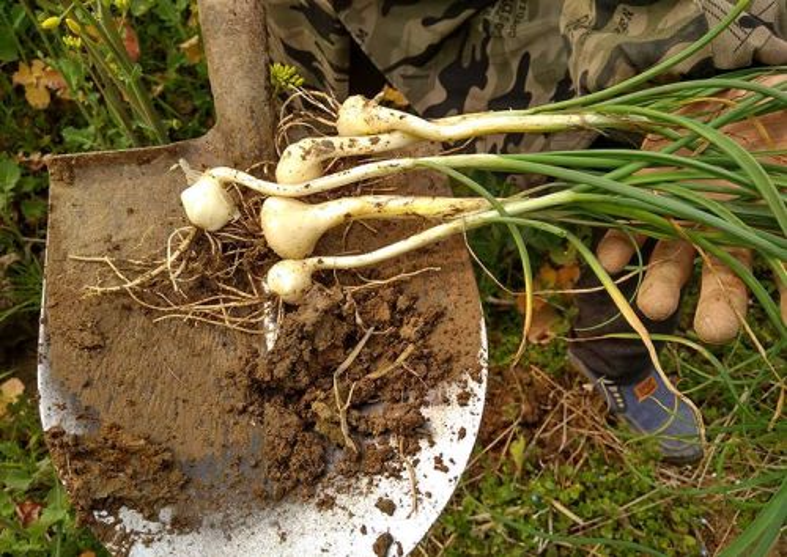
Prompt: If you measured from the camera, would the dried leaf located at <40, 84> or the clump of soil located at <351, 394> be closer?
Response: The clump of soil, by the look of it.

Prompt: What would you say the width of the clump of soil located at <351, 394> is? No need to be exact.
Response: Maybe 9 centimetres.

